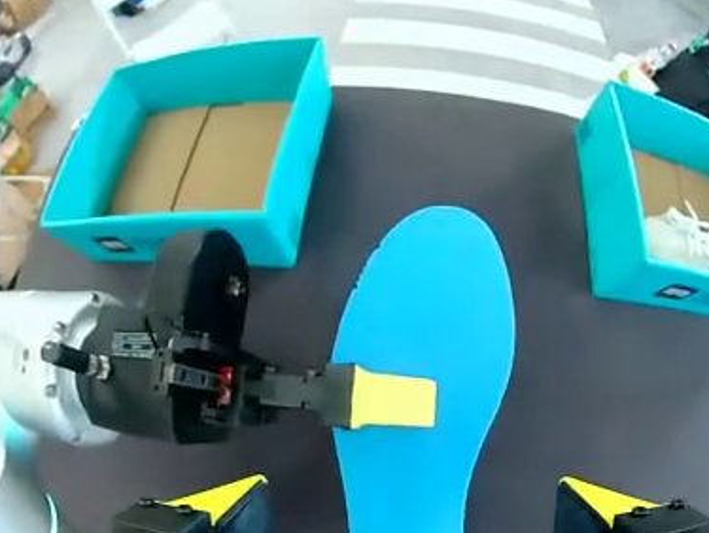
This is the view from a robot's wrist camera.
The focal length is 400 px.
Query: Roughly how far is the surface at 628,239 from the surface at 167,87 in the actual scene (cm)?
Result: Approx. 73.1 centimetres.
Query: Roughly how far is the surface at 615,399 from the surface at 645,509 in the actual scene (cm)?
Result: Approx. 48.1 centimetres.
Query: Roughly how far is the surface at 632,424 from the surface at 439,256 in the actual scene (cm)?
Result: Approx. 44.4 centimetres.
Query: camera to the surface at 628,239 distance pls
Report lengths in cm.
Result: Approx. 39.4 centimetres.
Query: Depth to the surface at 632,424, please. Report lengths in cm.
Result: Approx. 41.3 centimetres.
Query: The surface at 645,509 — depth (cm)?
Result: Approx. 5.8 centimetres.
